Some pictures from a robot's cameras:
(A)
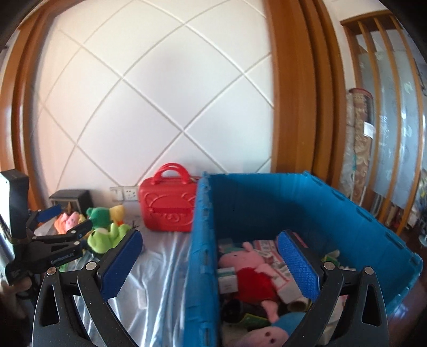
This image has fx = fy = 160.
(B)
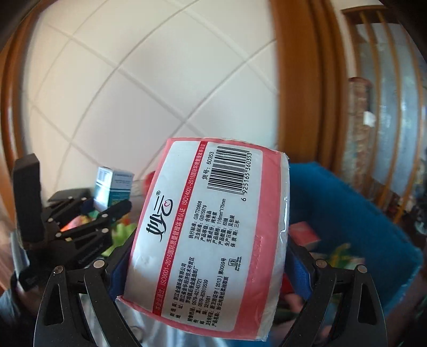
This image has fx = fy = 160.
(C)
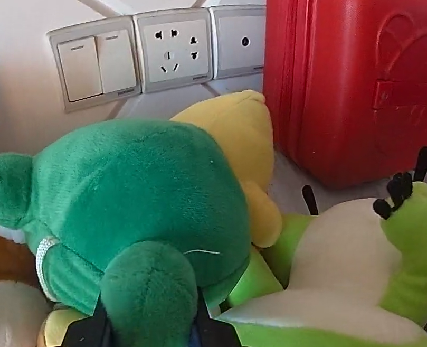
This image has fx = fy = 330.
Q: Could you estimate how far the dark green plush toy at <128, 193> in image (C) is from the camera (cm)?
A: 12.0
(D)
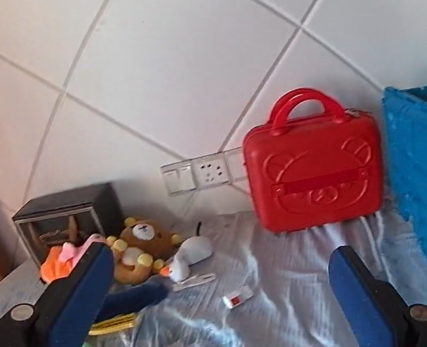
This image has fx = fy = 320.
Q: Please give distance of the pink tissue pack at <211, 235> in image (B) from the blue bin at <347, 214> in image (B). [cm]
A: 49.8
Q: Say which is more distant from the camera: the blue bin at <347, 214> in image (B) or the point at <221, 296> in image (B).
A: blue bin at <347, 214> in image (B)
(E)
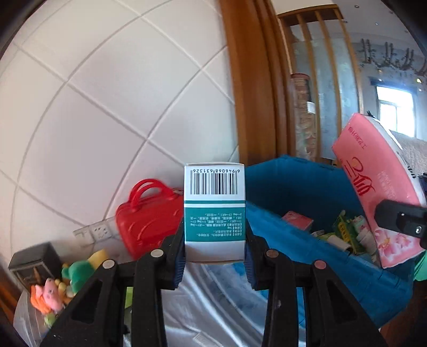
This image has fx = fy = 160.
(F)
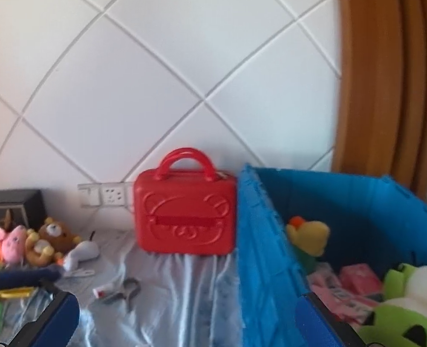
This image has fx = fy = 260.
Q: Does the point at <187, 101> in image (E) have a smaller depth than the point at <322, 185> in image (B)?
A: No.
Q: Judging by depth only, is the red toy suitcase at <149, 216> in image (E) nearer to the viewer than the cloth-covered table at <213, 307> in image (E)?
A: No.
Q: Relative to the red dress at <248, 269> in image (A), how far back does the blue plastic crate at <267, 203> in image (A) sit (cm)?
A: 25.4
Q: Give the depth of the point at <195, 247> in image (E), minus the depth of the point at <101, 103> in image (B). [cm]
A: -47.0
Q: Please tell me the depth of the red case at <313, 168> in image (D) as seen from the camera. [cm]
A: 61.8
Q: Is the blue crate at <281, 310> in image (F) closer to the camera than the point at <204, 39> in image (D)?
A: Yes.
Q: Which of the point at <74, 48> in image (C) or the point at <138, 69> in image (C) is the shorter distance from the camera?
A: point at <74, 48> in image (C)
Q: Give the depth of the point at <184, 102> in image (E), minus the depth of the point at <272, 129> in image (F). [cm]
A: -18.6
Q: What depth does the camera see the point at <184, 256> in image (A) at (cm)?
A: 55.9
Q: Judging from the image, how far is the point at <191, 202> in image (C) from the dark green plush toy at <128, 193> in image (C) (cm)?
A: 2.5
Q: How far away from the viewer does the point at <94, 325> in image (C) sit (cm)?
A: 8.4
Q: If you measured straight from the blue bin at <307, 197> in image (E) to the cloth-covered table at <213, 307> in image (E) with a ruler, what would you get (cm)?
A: 50.8
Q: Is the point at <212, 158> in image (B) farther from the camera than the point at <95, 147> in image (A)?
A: No.
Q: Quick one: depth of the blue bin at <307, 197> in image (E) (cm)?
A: 56.4
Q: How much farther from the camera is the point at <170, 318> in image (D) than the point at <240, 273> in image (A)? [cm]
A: 21.8
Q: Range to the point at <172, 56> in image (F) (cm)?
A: 71.5
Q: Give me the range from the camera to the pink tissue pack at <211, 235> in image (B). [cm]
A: 8.1
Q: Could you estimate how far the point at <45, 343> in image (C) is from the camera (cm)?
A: 12.4
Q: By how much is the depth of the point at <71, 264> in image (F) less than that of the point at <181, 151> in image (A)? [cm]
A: 15.6
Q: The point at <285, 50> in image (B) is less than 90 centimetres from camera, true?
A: Yes.
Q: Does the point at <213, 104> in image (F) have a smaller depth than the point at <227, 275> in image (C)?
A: No.
